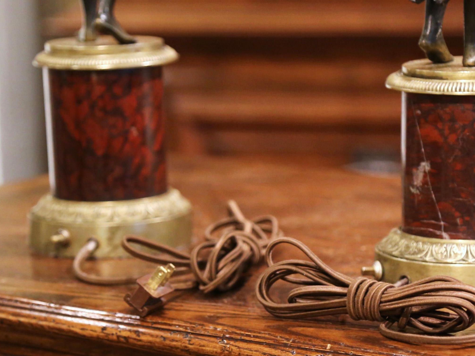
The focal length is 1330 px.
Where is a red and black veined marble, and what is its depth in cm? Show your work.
Pixel: (466, 165)
Endpoints: (466, 96), (466, 239)
Apparent size = 239 - 96 = 143 px
Physical size ≈ 7.9 cm
Distance from the camera = focal length * physical size / apparent size = 1330 * 7.9 / 143 = 73.5 cm
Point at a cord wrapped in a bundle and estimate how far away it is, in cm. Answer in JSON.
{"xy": [392, 302], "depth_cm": 69.1}
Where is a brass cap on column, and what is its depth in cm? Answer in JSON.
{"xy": [464, 78], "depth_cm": 71.9}
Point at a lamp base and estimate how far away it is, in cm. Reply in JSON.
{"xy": [474, 262], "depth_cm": 73.3}
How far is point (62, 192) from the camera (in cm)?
87.0
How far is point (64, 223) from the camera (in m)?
0.857
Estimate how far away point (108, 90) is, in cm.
84.3
